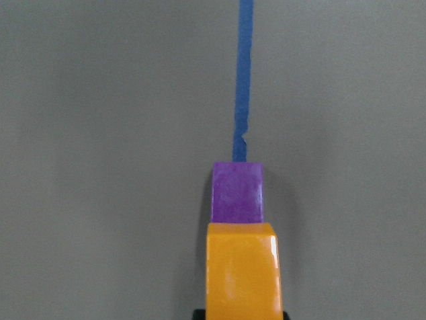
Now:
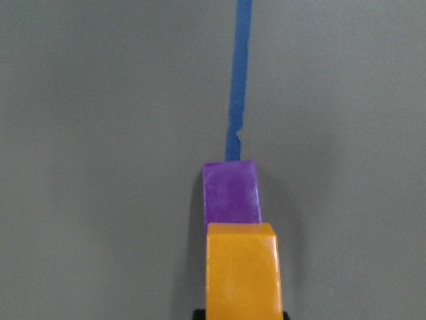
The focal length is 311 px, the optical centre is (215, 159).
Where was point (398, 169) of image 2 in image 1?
[396, 164]
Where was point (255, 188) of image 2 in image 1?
[259, 188]
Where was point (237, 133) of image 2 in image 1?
[243, 136]
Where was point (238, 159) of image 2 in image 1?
[244, 160]
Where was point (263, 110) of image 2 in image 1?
[266, 114]
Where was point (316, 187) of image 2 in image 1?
[318, 184]
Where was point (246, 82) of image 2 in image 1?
[249, 88]
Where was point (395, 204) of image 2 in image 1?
[393, 198]
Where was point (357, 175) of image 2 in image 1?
[356, 171]
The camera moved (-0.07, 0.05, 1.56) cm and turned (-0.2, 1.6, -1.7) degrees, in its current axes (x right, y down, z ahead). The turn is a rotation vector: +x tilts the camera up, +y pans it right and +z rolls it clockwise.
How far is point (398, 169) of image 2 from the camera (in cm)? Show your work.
Match in image 1: (396, 164)
Lens distortion: small
Corrected for the turn = (396, 164) rotated by (0.2, -1.6, 1.7) degrees = (384, 168)
Parallax in x = 384 − 398 = -14 px
Pixels from centre = 384 − 215 = 169 px
Depth = (focal length × move right − pixels from centre × move ahead) / parallax = (311 × (-0.07) − 169 × 1.56) / (-14) = (-21.77 − 263.64) / (-14) = -285.41 / (-14) = 20.4 cm
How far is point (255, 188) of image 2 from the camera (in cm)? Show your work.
Match in image 1: (259, 188)
Lens distortion: small
Corrected for the turn = (259, 188) rotated by (0.2, -1.6, 1.7) degrees = (249, 188)
Parallax in x = 249 − 255 = -6 px, too small to triangulate
Depth by eye ≈ 17.5 cm
